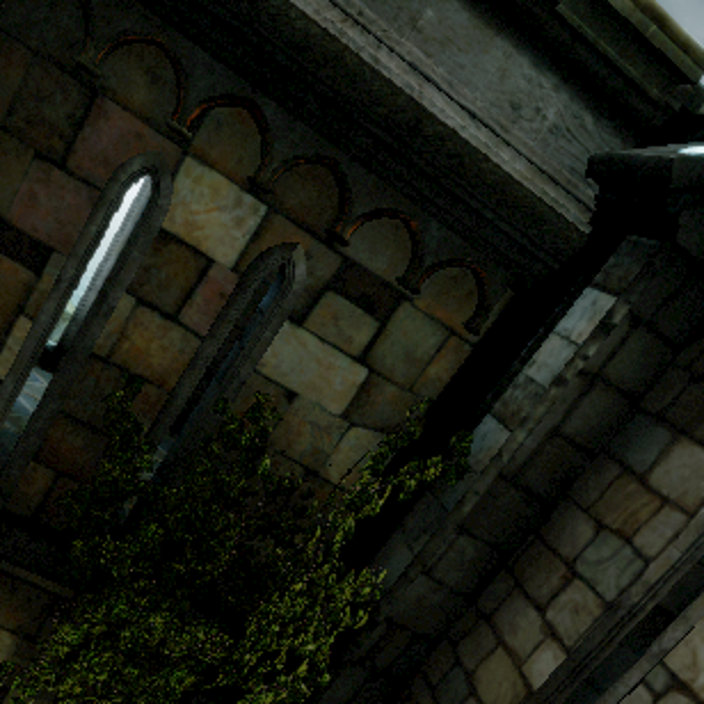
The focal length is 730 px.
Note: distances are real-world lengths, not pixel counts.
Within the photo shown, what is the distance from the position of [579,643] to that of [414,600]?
103 cm

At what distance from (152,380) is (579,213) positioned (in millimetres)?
2854

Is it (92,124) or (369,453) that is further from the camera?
(369,453)

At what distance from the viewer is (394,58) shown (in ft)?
14.5

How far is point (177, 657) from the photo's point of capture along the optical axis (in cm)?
513

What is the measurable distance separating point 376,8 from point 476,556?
315 cm

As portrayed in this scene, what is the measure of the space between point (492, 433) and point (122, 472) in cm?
234

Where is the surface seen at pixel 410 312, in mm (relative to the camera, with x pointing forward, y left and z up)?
(5036, -348, 224)

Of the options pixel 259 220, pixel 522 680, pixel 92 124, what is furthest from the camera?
pixel 259 220

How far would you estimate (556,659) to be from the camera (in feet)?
12.5

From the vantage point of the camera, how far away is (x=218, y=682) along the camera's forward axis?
516 cm

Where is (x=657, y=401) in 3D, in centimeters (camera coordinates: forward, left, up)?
(435, -165, -32)

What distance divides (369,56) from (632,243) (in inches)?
70.7

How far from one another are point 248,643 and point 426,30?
4.12 m

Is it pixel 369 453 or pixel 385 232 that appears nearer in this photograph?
pixel 385 232

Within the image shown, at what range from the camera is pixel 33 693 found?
4.85 m

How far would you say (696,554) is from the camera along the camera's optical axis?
362 cm

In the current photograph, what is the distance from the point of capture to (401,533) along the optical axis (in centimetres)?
478

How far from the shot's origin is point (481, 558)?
14.7 ft

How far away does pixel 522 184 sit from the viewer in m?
4.64

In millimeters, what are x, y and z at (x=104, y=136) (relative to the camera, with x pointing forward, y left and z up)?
(4282, 1443, 1207)

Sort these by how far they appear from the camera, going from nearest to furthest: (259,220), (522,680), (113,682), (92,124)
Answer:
(522,680) < (92,124) < (259,220) < (113,682)
